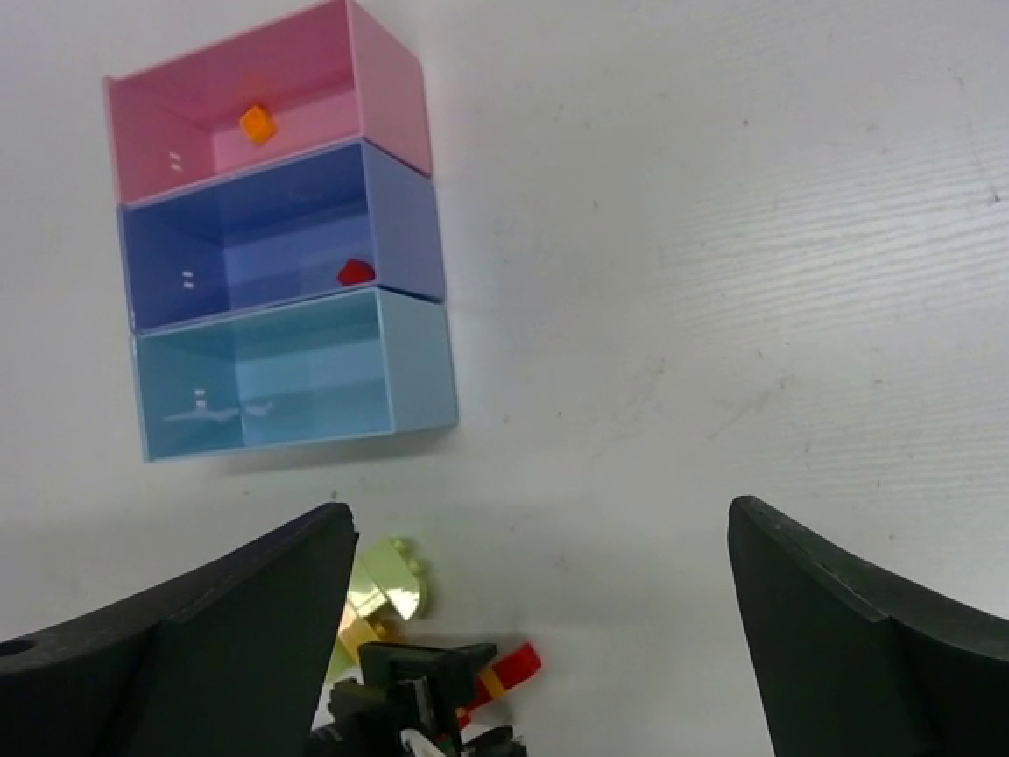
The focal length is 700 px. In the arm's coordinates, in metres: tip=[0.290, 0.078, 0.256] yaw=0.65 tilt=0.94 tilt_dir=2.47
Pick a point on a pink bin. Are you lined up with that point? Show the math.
Pink bin: at (328, 72)
Where the gripper would land, going straight down: (697, 466)
Error right in the picture: about -0.207 m
Error up in the picture: about 0.234 m
Picture right, in the arm's axes = (cos(yaw), sin(yaw)) = (cos(0.65), sin(0.65)) = (0.796, 0.605)
Picture up, in the arm's axes = (-sin(yaw), cos(yaw)) = (-0.605, 0.796)
Move = error right * picture right + error up * picture up = -0.207 * (0.796, 0.605) + 0.234 * (-0.605, 0.796) = (-0.306, 0.061) m
Goal = tip + move = (0.290, 0.078) + (-0.306, 0.061) = (-0.016, 0.139) m
Length of the move = sqrt((-0.306)^2 + 0.061^2) = 0.312 m
Lined up (within 0.02 m)? 0.312 >= 0.02, so no
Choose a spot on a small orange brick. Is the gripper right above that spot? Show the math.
Small orange brick: at (258, 125)
Where the gripper would land, going straight down: (697, 466)
Error right in the picture: about -0.269 m
Error up in the picture: about 0.217 m
Picture right, in the arm's axes = (cos(yaw), sin(yaw)) = (cos(0.65), sin(0.65)) = (0.796, 0.605)
Picture up, in the arm's axes = (-sin(yaw), cos(yaw)) = (-0.605, 0.796)
Move = error right * picture right + error up * picture up = -0.269 * (0.796, 0.605) + 0.217 * (-0.605, 0.796) = (-0.345, 0.010) m
Goal = tip + move = (0.290, 0.078) + (-0.345, 0.010) = (-0.055, 0.088) m
Length of the move = sqrt((-0.345)^2 + 0.010^2) = 0.345 m
Lined up (within 0.02 m)? 0.345 >= 0.02, so no
